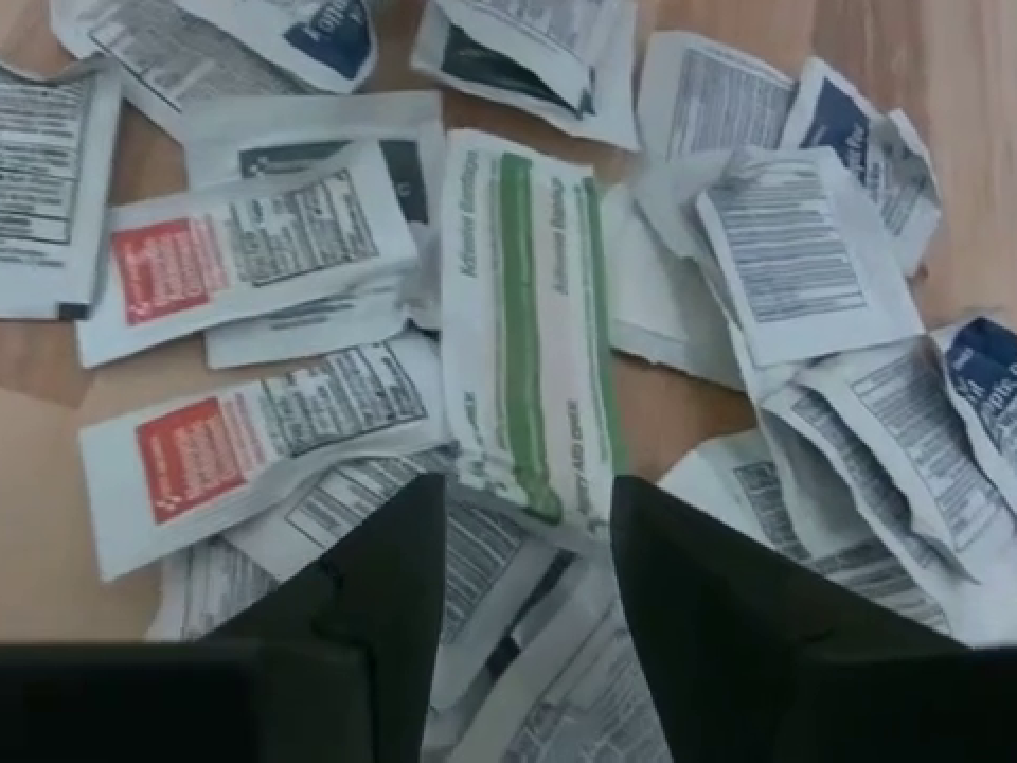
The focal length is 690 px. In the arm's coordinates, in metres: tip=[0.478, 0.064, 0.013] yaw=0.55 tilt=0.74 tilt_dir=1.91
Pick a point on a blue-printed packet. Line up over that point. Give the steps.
Blue-printed packet: pixel (876, 140)
Going straight down, the gripper lands at: (512, 513)
Error right in the image ≈ 0.095 m
Error up in the image ≈ 0.096 m
Image right, in the arm's axes = (cos(yaw), sin(yaw)) = (cos(0.55), sin(0.55)) = (0.853, 0.523)
Image up, in the arm's axes = (-sin(yaw), cos(yaw)) = (-0.523, 0.853)
Move = error right · image right + error up · image up = 0.095 · (0.853, 0.523) + 0.096 · (-0.523, 0.853) = (0.031, 0.132) m
Target = tip + move = (0.478, 0.064) + (0.031, 0.132) = (0.509, 0.196) m
Length of the move = √(0.031² + 0.132²) = 0.136 m
Lined up to begin with (within 0.02 m)? 0.136 ≥ 0.02, so no
